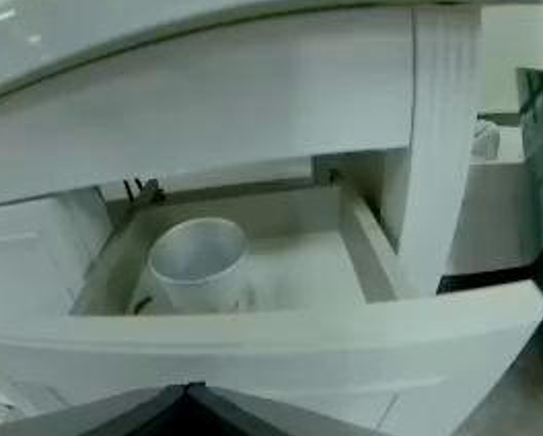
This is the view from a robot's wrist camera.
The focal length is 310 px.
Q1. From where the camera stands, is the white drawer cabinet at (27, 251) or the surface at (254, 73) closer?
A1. the surface at (254, 73)

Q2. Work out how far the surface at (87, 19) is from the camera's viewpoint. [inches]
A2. 5.2 inches

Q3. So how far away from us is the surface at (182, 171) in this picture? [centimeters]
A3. 22.8 centimeters

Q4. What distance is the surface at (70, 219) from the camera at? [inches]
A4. 9.9 inches

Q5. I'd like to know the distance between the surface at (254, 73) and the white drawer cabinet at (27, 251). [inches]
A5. 11.3 inches

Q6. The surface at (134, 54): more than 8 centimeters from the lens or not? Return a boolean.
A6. true

